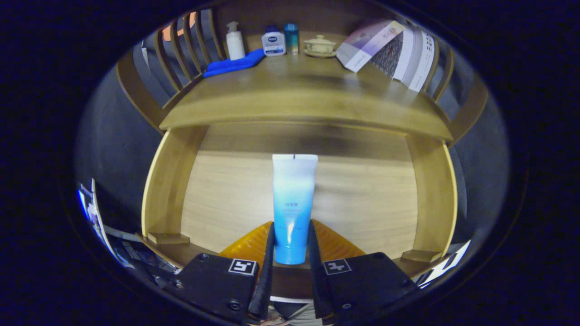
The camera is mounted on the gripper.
Estimate depth: the countertop at (299,92).
A. 178 mm
B. 121 mm
A. 178 mm
Please report the distance between the lens and the open drawer at (227,195).
A. 516 mm
B. 235 mm
C. 1134 mm
B. 235 mm
Range to point (240,231)?
A. 395 mm
B. 207 mm
B. 207 mm
Between point (283,98) and the tube at (293,203), which is further from where the shot was taken?
A. point (283,98)
B. the tube at (293,203)
A. point (283,98)
Can you tell how far point (236,252) is from the camera?
A. 44 mm
B. 76 mm
B. 76 mm
